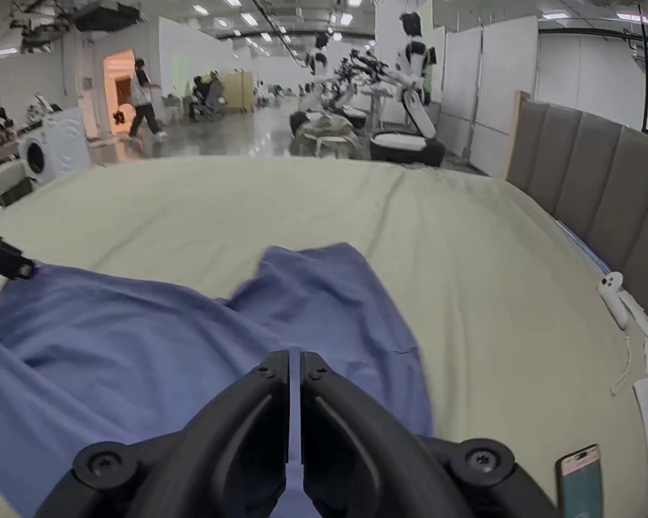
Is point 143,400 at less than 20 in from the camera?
Yes.
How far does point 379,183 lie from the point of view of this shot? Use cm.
Maybe 69.7 cm.
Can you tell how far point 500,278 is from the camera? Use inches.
Looks like 14.8 in.
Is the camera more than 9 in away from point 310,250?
Yes.
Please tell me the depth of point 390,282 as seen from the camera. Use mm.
Roughly 354 mm from the viewpoint.
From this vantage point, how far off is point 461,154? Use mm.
The camera is 2979 mm from point 461,154.
